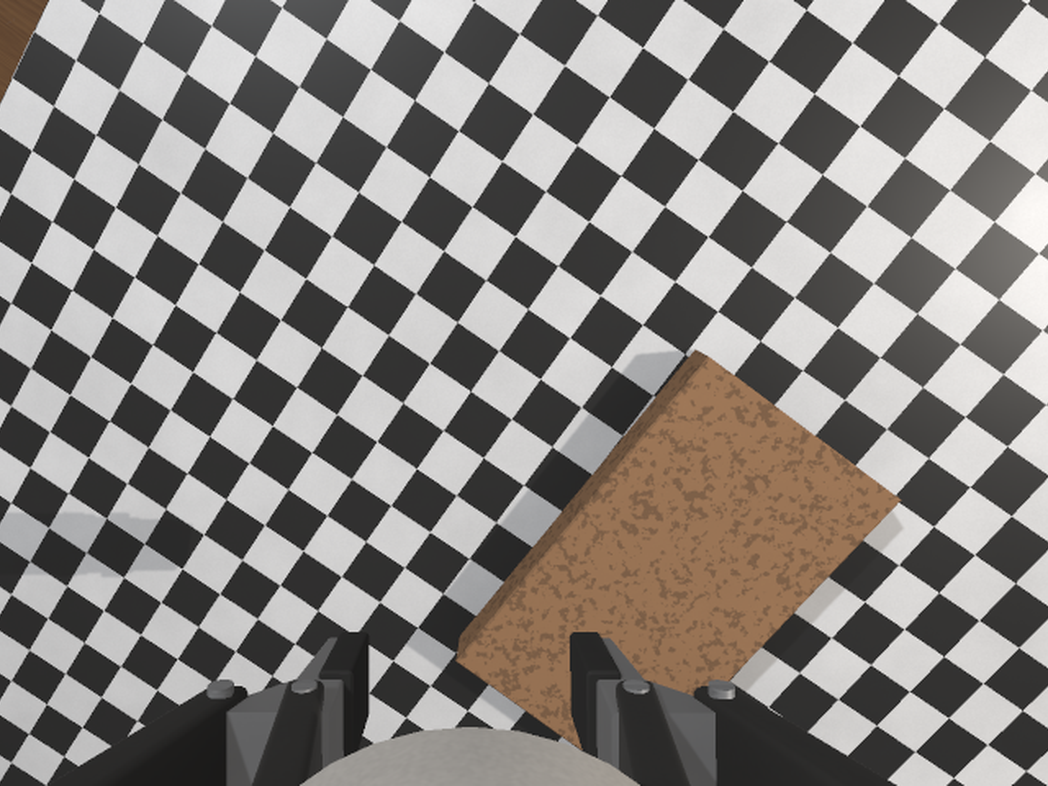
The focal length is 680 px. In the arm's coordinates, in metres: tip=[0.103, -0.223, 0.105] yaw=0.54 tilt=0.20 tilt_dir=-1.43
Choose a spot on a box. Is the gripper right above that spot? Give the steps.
Box: pixel (678, 547)
Where the gripper would land: (492, 493)
Offset right in the image ≈ 0.069 m
Offset up in the image ≈ -0.012 m
Image right, in the arm's axes = (cos(yaw), sin(yaw)) = (cos(0.54), sin(0.54)) = (0.858, 0.514)
Image up, in the arm's axes = (-sin(yaw), cos(yaw)) = (-0.514, 0.858)
Move = offset right × image right + offset up × image up = 0.069 × (0.858, 0.514) + (-0.012) × (-0.514, 0.858) = (0.065, 0.025) m
Goal = tip + move = (0.103, -0.223) + (0.065, 0.025) = (0.168, -0.198) m
Distance to move = √(0.065² + 0.025²) = 0.070 m
Lined up (within 0.02 m)? 0.070 ≥ 0.02, so no
